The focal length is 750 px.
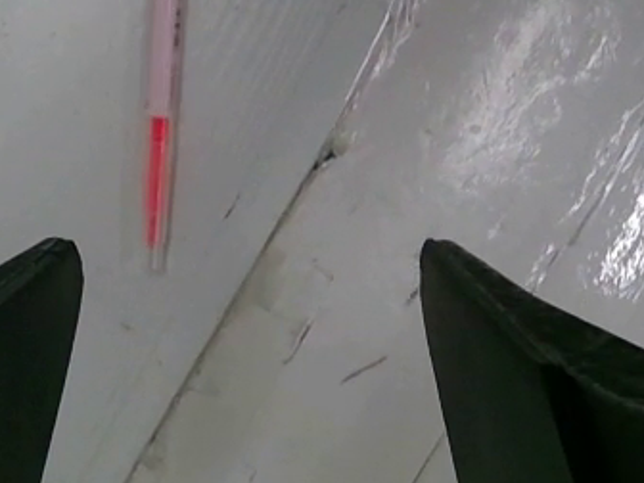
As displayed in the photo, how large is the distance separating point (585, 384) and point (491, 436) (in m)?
0.029

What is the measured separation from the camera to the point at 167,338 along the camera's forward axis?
0.266m

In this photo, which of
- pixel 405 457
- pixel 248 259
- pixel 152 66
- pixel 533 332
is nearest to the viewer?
pixel 533 332

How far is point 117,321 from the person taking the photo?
0.262 metres

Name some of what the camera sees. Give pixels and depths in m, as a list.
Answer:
- glossy taped strip (579,142): 0.265 m

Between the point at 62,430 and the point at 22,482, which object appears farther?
the point at 62,430

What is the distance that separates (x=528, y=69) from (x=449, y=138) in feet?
0.117

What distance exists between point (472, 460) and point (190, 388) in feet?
0.553

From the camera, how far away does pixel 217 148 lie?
0.252 m

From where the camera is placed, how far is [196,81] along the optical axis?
24.5cm

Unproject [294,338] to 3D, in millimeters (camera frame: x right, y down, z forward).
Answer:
(-10, 34, 268)

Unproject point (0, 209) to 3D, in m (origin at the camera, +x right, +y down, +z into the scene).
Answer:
(-0.109, -0.011, 0.247)

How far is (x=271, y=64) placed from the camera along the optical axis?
0.247 m

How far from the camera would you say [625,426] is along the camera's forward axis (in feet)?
0.217

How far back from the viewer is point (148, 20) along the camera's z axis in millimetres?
238

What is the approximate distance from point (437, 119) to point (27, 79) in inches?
5.43

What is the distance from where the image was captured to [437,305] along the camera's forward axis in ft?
0.452

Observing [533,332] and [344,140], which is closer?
[533,332]
